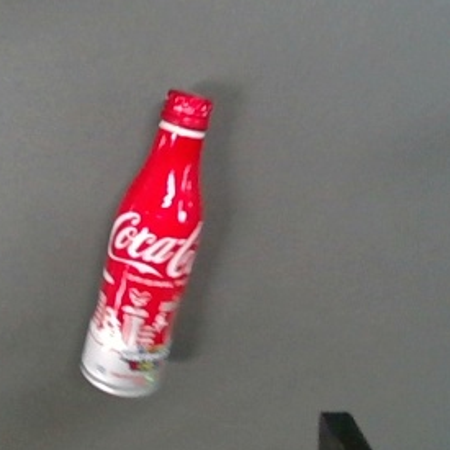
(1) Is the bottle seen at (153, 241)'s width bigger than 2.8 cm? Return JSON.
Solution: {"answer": true}
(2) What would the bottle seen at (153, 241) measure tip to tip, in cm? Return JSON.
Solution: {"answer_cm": 18.6}
